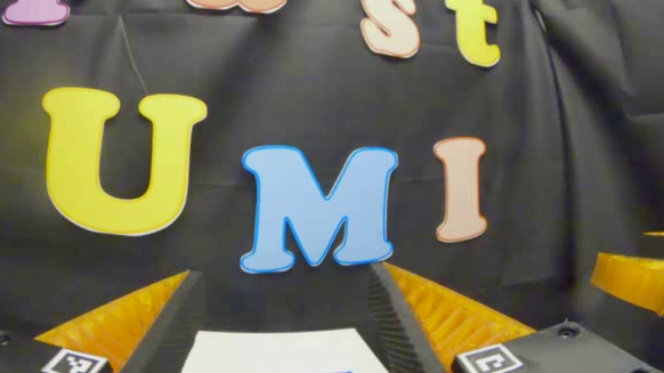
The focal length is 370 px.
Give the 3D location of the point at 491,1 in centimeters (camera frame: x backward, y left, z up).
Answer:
(-103.5, -58.8, 68.6)

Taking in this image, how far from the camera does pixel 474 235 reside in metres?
0.923

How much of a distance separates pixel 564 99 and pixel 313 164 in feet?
2.658

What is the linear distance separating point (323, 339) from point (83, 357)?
0.582 m

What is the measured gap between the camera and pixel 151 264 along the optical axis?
629 millimetres

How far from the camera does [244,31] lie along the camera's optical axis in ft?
2.348

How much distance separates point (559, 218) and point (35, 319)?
131.4cm

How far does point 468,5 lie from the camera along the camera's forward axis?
0.989 meters

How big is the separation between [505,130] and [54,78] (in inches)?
45.03

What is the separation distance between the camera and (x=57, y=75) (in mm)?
543

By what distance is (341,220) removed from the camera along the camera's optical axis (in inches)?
31.57

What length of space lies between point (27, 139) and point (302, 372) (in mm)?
670

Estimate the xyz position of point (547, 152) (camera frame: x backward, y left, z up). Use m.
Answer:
(-0.951, -0.642, 0.076)

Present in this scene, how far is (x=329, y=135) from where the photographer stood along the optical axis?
78.9cm

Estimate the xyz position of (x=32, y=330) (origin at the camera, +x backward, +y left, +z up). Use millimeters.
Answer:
(-501, 569, -387)

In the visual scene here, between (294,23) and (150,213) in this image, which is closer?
(150,213)

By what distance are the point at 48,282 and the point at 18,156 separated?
0.934 feet

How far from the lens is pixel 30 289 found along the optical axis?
508mm

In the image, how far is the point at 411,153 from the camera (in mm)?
864

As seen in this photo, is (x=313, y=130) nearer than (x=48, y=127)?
No

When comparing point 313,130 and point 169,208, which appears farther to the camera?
point 313,130
